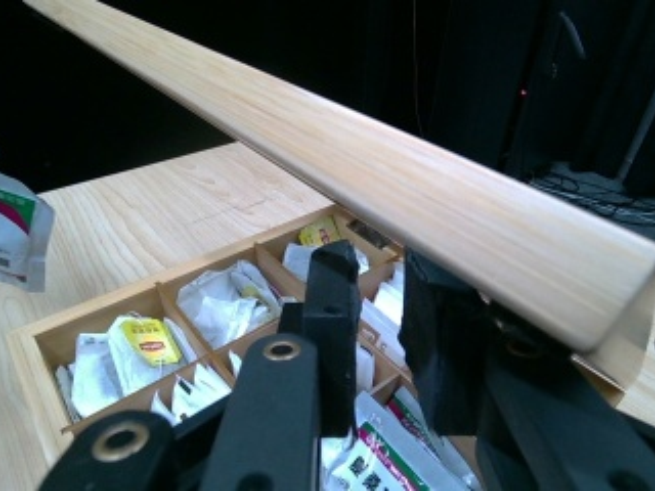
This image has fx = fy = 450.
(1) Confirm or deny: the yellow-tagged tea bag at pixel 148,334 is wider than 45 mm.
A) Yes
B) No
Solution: B
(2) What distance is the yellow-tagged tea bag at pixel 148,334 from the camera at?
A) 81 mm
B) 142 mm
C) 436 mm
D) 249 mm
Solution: D
